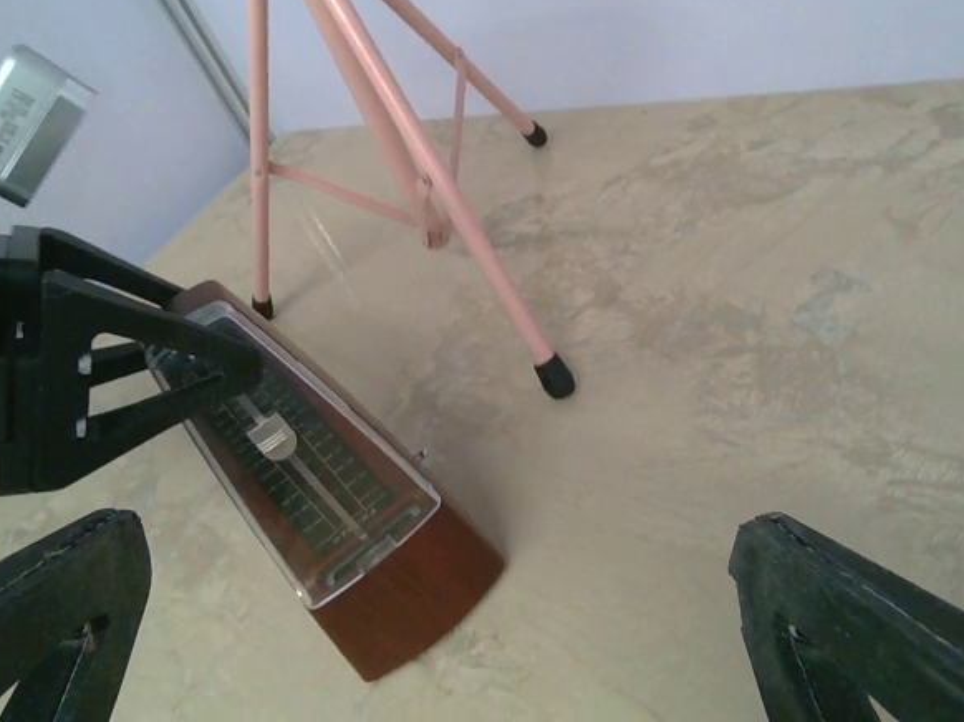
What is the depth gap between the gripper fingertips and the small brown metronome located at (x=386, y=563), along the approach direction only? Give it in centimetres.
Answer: 14.2
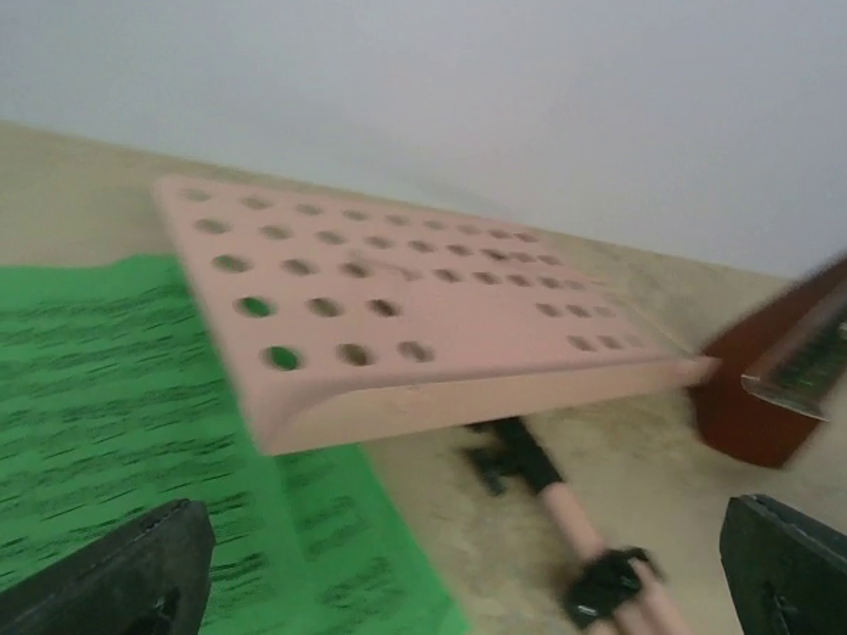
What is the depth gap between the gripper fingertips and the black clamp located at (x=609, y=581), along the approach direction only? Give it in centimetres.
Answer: 15.8
